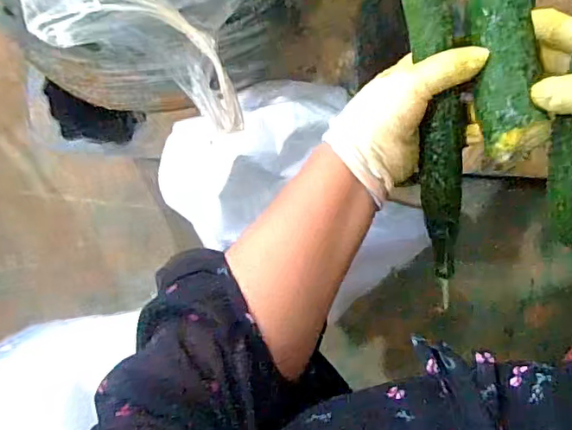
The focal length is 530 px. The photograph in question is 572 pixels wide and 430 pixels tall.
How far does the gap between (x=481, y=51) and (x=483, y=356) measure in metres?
0.212

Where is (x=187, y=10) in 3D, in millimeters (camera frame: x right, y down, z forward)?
(-87, -189, 535)

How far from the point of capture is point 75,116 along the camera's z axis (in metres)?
0.733

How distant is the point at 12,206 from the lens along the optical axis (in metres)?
0.887

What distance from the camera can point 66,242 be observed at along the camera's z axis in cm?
88.4

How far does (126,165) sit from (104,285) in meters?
0.193

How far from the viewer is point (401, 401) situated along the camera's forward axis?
0.887 ft

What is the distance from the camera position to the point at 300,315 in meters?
0.333

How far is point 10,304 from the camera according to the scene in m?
0.876

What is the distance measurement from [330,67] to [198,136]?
200 millimetres

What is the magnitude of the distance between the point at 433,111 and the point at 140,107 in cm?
42.0

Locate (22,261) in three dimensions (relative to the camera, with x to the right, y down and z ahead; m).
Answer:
(-0.404, 0.080, 0.886)

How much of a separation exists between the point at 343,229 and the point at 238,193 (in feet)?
1.039

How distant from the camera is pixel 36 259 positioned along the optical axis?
0.884m

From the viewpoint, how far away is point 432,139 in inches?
15.56

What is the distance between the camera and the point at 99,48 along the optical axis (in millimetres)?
586

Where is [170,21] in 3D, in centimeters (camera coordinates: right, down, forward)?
(-9.4, -16.4, 49.3)
